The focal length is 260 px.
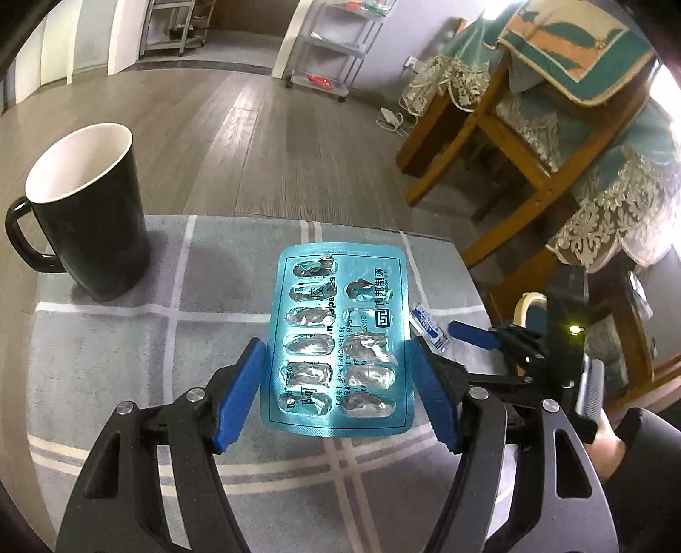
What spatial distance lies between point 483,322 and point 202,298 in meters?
0.321

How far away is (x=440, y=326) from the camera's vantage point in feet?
0.887

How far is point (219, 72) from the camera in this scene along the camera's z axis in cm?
101.1

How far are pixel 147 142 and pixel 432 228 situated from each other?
966 millimetres

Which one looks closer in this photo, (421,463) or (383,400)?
(383,400)

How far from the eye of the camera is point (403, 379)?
0.106m

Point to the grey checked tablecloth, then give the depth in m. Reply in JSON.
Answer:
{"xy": [128, 340], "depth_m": 0.145}

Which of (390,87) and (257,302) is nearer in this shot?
(257,302)

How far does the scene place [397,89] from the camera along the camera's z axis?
1311 mm

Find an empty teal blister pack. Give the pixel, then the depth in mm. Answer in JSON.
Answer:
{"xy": [336, 336], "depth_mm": 115}

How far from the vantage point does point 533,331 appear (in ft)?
0.673

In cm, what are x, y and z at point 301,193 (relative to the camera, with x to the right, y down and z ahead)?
(-9.4, -22.5, 66.4)

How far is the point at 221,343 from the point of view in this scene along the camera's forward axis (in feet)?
0.589

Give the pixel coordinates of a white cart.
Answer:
[328, 47]

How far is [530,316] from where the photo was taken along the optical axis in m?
0.381

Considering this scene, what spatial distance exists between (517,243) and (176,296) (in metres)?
1.421

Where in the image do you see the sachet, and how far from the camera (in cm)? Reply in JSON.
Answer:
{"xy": [430, 332], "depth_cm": 24.8}

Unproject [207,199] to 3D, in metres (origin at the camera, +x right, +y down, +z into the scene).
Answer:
(-0.304, -0.185, 0.538)

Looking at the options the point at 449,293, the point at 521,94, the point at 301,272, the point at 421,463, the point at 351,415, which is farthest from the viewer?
the point at 521,94

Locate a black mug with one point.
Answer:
(90, 213)

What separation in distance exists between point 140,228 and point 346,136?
99.2 cm

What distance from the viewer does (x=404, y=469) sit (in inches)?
6.81
